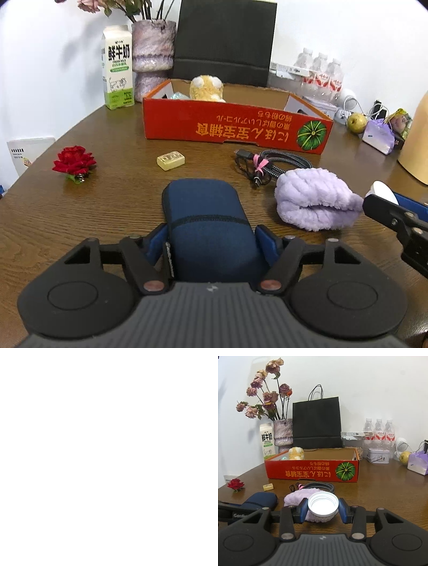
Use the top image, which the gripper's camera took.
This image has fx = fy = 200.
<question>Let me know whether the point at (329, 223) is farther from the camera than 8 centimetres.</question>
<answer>yes</answer>
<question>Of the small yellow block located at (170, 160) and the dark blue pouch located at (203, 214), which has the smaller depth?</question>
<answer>the dark blue pouch</answer>
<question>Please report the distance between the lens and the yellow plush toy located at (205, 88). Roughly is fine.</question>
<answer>32 centimetres</answer>
